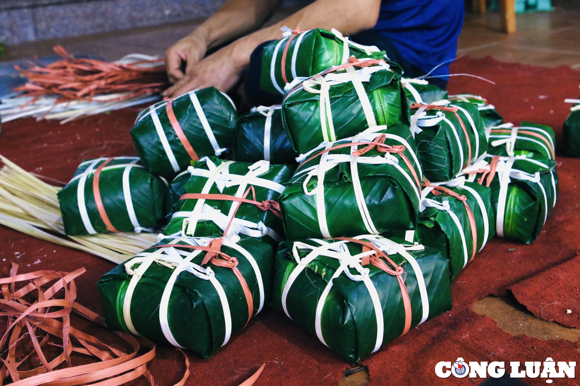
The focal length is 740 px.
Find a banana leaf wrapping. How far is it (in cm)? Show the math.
Pixel: (359, 290)
Edges: (273, 288), (449, 290)
Size in the image = √((449 - 273)² + (290 - 288)²) = 176 px
Real size ≈ 18.0 cm
Depth = focal length · real size / size in the image = 740 · 18.0 / 176 = 75.7 cm
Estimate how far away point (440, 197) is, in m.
0.87
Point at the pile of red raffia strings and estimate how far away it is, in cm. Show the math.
Pixel: (92, 79)
Edges: (14, 89), (166, 78)
Size in the image = √((166 - 14)² + (89 - 78)²) = 152 px
Real size ≈ 33.9 cm
Depth = focal length · real size / size in the image = 740 · 33.9 / 152 = 165.0 cm
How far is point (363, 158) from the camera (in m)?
0.80
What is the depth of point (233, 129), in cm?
97.0
